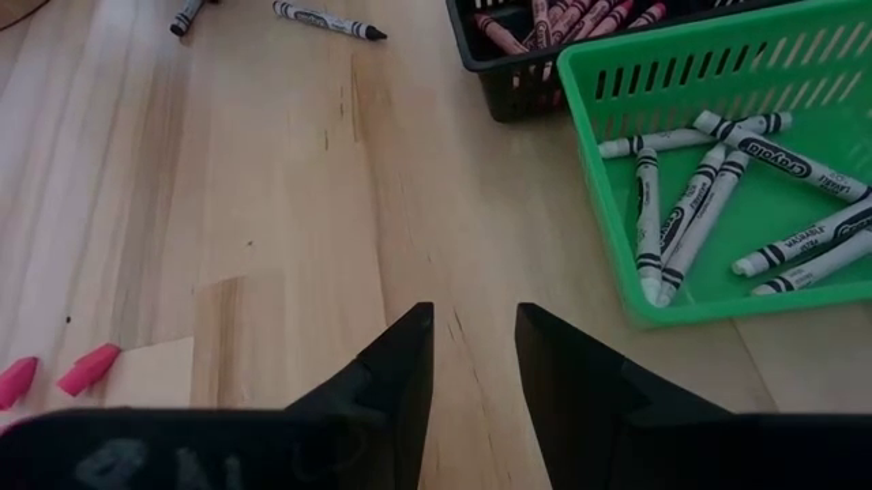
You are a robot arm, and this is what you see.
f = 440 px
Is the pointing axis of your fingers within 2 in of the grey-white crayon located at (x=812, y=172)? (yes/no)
No.
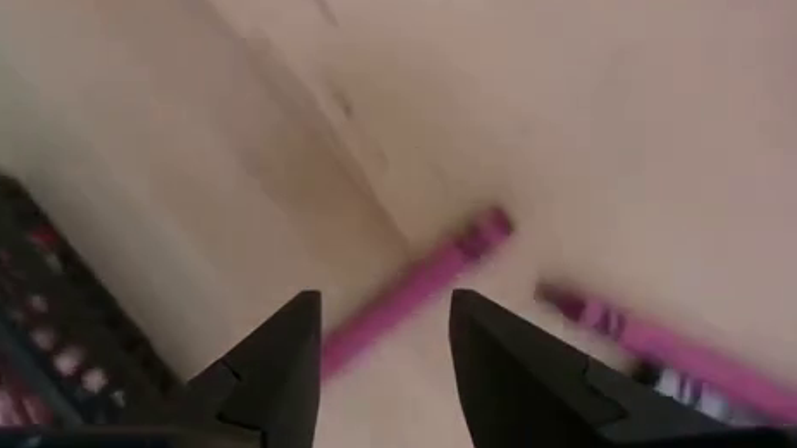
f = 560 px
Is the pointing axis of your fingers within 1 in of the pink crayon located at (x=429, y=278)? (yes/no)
Yes.
